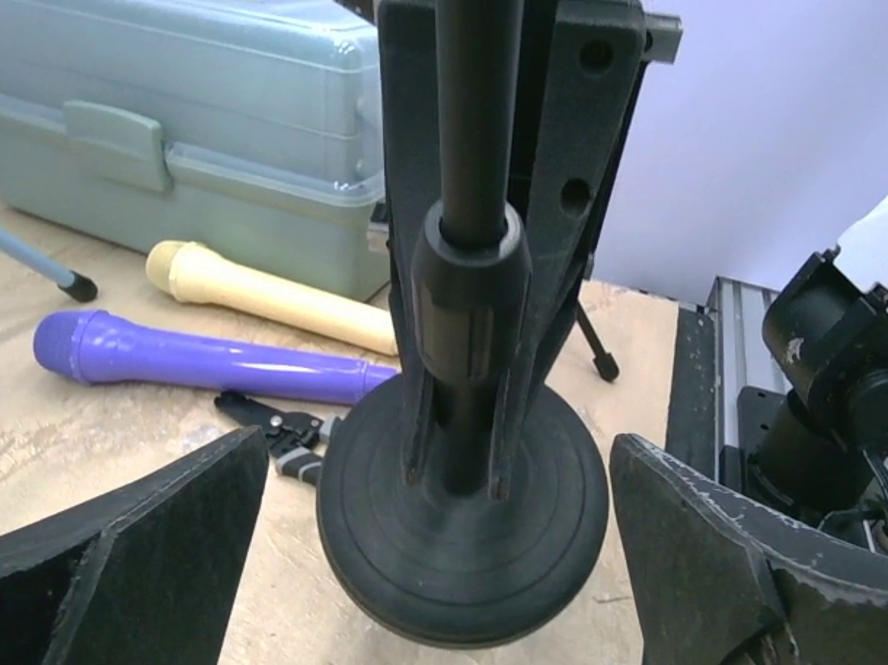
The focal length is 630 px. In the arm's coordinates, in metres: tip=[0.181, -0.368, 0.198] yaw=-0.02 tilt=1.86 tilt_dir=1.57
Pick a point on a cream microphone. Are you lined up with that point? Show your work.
Cream microphone: pixel (191, 272)
Spot straight below the gripper: (437, 445)
Gap right in the image ≈ -0.198 m
Gap up in the image ≈ 0.333 m
Image right, in the arm's axes = (cos(yaw), sin(yaw)) = (cos(-0.02), sin(-0.02)) = (1.000, -0.020)
Image up, in the arm's axes = (-sin(yaw), cos(yaw)) = (0.020, 1.000)
Move = gap right × image right + gap up × image up = -0.198 × (1.000, -0.020) + 0.333 × (0.020, 1.000) = (-0.191, 0.337) m
New position = tip + move = (0.181, -0.368) + (-0.191, 0.337) = (-0.010, -0.031) m
Length of the move = √((-0.191)² + 0.337²) = 0.387 m
Lined up (within 0.02 m)? 0.387 ≥ 0.02, so no
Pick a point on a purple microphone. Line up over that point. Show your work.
Purple microphone: pixel (93, 347)
Spot straight below the gripper: (437, 445)
Gap right in the image ≈ -0.221 m
Gap up in the image ≈ 0.226 m
Image right, in the arm's axes = (cos(yaw), sin(yaw)) = (cos(-0.02), sin(-0.02)) = (1.000, -0.020)
Image up, in the arm's axes = (-sin(yaw), cos(yaw)) = (0.020, 1.000)
Move = gap right × image right + gap up × image up = -0.221 × (1.000, -0.020) + 0.226 × (0.020, 1.000) = (-0.216, 0.230) m
New position = tip + move = (0.181, -0.368) + (-0.216, 0.230) = (-0.035, -0.138) m
Length of the move = √((-0.216)² + 0.230²) = 0.316 m
Lined up to begin with (within 0.02 m)? 0.316 ≥ 0.02, so no
